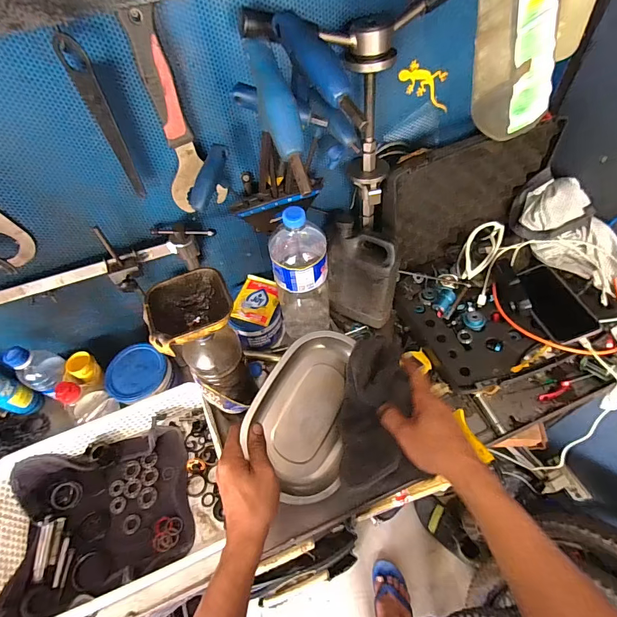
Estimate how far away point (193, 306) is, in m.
0.422
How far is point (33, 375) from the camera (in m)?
0.609
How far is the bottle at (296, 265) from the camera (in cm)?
65.2
